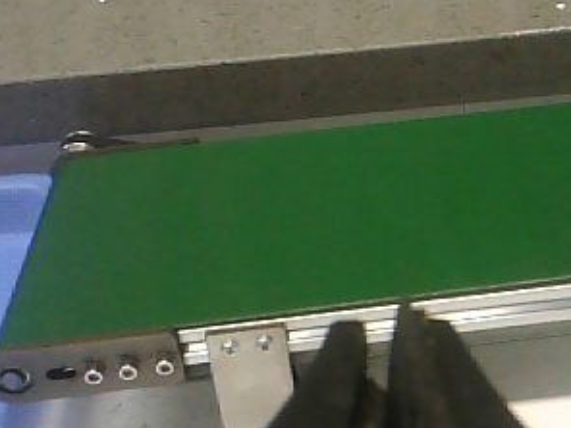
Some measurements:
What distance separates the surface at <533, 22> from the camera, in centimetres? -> 54.8 cm
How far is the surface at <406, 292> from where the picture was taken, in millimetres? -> 404 mm
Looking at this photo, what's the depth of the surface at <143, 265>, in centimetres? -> 44.4 cm
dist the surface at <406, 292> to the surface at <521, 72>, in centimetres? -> 20.9 cm
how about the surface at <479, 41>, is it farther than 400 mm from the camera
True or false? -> True
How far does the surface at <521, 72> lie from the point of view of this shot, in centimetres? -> 55.1 cm
